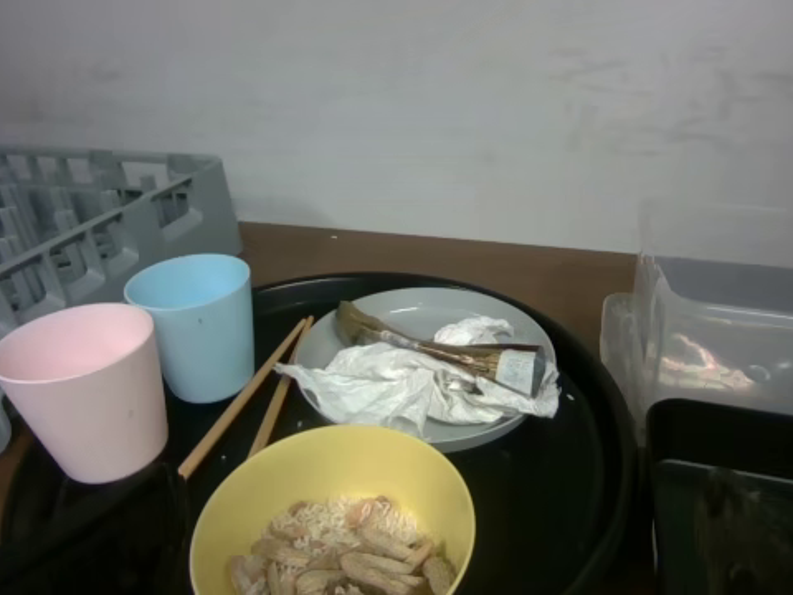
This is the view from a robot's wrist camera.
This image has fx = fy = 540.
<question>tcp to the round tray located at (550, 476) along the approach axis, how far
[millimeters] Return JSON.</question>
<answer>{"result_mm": 170}</answer>
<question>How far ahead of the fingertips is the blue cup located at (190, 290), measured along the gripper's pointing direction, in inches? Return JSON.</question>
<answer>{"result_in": 10.6}</answer>
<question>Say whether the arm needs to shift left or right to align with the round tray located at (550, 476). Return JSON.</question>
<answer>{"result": "right"}</answer>
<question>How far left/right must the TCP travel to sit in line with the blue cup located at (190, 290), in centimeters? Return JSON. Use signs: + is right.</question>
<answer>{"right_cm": -17.6}</answer>
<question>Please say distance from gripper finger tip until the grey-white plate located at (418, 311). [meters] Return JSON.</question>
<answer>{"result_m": 0.374}</answer>
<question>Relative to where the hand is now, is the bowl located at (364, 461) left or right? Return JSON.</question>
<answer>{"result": "left"}</answer>
